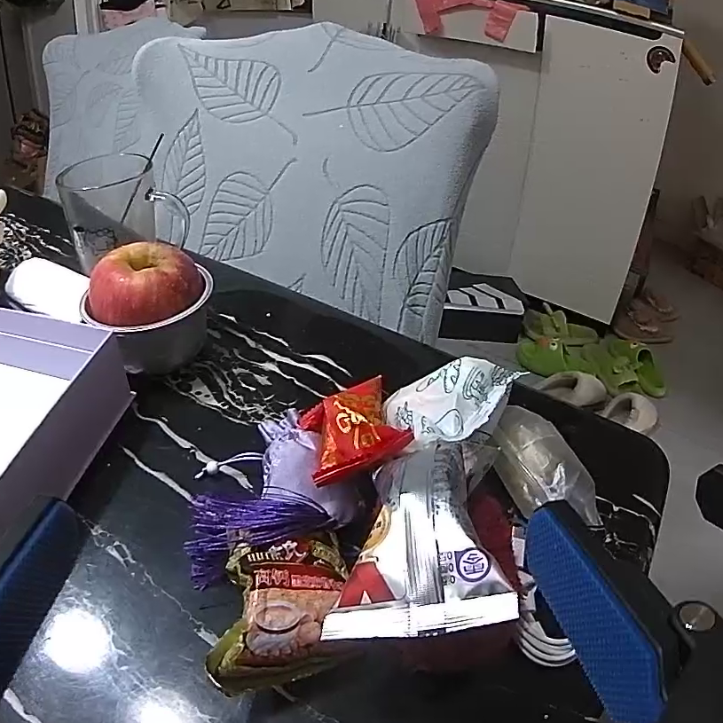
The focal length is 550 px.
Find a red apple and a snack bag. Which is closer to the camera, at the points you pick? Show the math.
Red apple: at (138, 284), depth ≈ 34.2 cm
Snack bag: at (291, 580), depth ≈ 20.7 cm
Depths: 20.7 < 34.2
Closer to the camera: snack bag
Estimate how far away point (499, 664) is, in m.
0.217
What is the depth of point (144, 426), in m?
0.349
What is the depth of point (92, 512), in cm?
29.4
